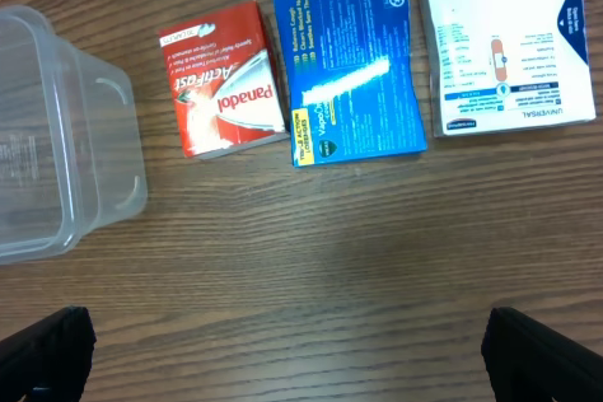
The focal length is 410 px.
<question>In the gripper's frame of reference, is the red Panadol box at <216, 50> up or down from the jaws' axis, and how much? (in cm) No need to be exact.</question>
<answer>4 cm up</answer>
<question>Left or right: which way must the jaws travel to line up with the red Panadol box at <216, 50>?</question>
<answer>Left</answer>
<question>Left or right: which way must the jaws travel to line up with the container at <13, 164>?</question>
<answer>Left</answer>
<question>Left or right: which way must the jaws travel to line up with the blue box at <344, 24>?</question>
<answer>Right</answer>
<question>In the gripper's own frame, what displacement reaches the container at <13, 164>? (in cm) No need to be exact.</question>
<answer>22 cm left, 6 cm down, 23 cm forward</answer>
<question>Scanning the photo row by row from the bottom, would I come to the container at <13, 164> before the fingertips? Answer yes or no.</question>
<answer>No</answer>
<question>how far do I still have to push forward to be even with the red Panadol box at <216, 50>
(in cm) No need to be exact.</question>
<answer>~20 cm</answer>
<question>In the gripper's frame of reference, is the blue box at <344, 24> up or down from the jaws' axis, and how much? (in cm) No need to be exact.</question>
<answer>5 cm up</answer>
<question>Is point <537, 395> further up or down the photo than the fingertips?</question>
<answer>Down</answer>
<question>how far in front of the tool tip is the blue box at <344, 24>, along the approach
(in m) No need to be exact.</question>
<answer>~0.19 m</answer>
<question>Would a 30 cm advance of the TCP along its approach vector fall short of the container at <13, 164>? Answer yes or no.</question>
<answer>No</answer>
